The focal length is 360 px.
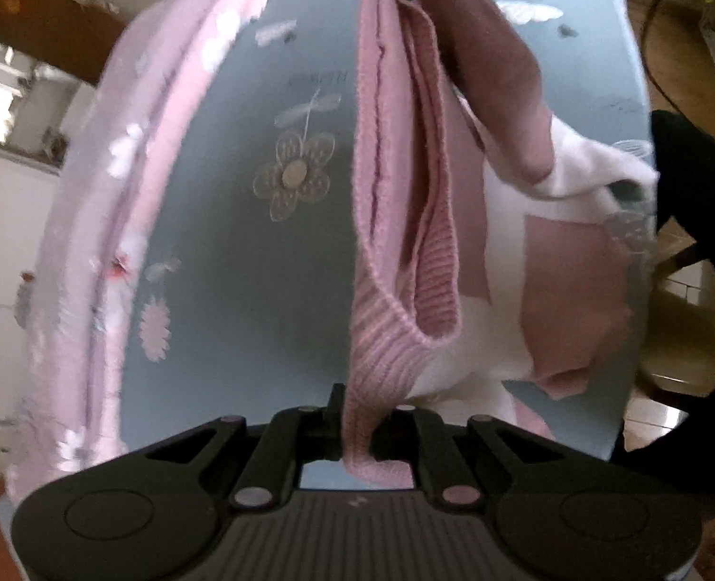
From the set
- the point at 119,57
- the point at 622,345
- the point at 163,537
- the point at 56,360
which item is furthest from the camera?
the point at 119,57

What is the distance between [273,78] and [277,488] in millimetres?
803

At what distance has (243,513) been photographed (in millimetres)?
53

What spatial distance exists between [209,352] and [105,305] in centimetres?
30.3

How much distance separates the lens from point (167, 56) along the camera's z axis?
61.8 centimetres

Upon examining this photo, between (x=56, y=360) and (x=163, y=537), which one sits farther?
(x=56, y=360)

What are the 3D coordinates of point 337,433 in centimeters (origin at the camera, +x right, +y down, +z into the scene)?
(-0.6, 4.1, 9.6)

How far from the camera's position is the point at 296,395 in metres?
0.538

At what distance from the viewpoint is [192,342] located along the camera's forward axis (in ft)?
2.108

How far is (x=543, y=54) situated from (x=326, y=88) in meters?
0.407

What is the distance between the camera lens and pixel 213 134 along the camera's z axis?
2.323 feet

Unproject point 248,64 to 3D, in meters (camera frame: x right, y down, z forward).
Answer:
(-0.263, -0.554, 0.706)

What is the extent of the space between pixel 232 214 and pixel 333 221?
22.5cm

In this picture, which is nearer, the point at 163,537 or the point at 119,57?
the point at 163,537

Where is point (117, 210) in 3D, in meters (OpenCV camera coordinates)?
(-0.525, -0.183, 0.634)

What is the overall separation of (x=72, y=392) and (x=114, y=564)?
84.6 centimetres

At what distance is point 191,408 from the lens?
2.055 feet

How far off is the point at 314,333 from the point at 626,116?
621 mm

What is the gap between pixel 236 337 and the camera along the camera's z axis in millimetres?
600

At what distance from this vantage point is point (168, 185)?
0.740 meters

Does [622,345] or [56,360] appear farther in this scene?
[56,360]

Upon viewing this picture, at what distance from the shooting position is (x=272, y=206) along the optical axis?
60.7 centimetres

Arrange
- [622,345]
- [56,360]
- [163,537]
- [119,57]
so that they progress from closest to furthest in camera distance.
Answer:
[163,537] → [622,345] → [56,360] → [119,57]
